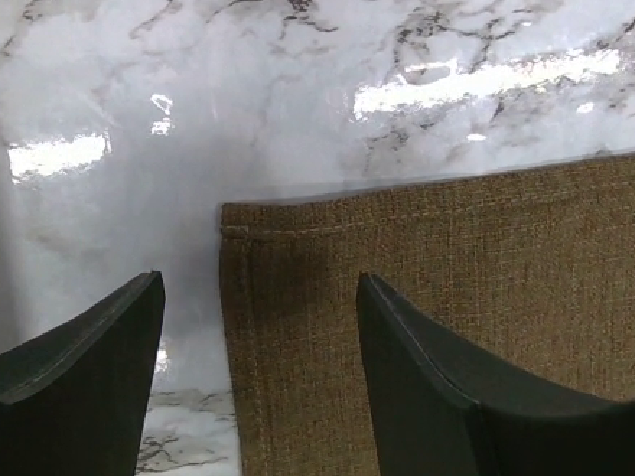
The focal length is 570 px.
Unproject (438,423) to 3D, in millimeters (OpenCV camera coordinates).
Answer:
(16, 24, 77)

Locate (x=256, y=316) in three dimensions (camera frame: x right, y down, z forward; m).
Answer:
(-0.019, 0.023, 0.170)

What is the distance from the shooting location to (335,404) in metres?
0.182

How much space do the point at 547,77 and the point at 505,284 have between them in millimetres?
64

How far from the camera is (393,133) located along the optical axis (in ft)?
0.535

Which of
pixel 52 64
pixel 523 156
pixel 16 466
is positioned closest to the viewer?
pixel 16 466

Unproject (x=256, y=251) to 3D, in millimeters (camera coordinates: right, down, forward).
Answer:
(-18, 4, 164)

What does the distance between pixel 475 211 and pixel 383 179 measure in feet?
0.099

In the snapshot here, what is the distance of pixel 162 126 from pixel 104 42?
0.026 metres

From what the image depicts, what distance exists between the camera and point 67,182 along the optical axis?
151mm

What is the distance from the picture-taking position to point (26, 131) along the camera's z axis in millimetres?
145

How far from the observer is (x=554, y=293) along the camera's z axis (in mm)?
185

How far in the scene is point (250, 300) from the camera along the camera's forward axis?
0.168 metres

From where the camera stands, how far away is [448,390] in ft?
0.254

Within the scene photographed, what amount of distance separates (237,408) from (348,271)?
5.5cm

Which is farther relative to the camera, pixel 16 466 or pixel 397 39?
pixel 397 39

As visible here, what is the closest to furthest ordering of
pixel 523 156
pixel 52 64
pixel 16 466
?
pixel 16 466 < pixel 52 64 < pixel 523 156

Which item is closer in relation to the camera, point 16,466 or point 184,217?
point 16,466

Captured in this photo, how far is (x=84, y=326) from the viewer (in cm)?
10.3

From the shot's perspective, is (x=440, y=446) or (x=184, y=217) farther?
(x=184, y=217)

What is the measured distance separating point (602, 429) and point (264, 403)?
0.472ft

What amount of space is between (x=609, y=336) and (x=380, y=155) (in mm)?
101

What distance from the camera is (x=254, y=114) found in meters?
0.155
